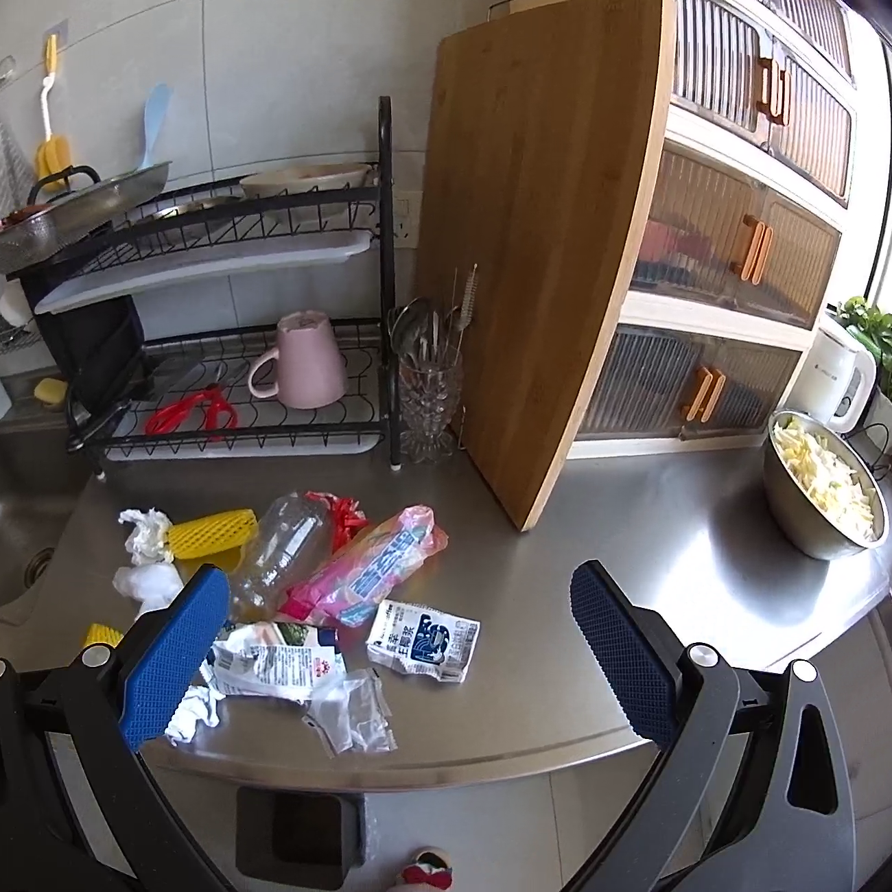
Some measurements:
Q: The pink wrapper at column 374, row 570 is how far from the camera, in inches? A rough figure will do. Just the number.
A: 14
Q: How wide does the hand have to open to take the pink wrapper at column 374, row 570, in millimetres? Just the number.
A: 55
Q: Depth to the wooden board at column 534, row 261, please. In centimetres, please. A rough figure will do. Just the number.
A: 32
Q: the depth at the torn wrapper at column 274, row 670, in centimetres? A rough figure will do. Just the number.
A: 28
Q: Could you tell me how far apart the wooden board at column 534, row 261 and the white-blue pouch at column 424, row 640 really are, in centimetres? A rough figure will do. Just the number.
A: 32
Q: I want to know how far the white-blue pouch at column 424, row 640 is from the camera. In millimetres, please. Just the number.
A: 314
